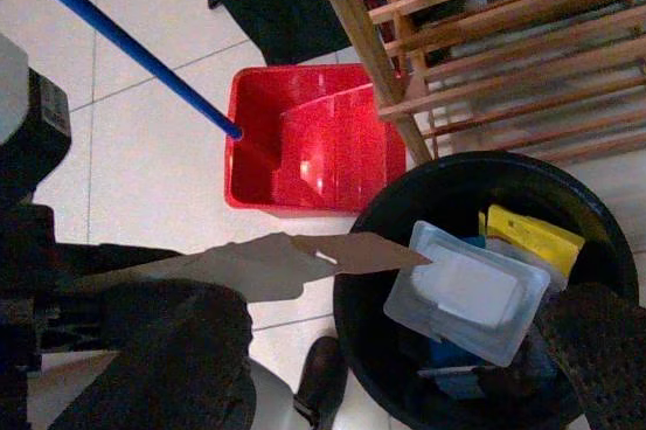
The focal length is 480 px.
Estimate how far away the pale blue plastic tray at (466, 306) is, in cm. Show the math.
Physical size ≈ 12.5 cm
Edges: (452, 342), (493, 241)
Apparent size = √((493 − 452)² + (342 − 241)²) = 109 px
Distance = focal length × physical size ÷ apparent size = 480 × 12.5 ÷ 109 = 55.0 cm
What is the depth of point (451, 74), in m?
0.443
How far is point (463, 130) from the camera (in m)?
0.680
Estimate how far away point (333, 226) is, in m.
0.728
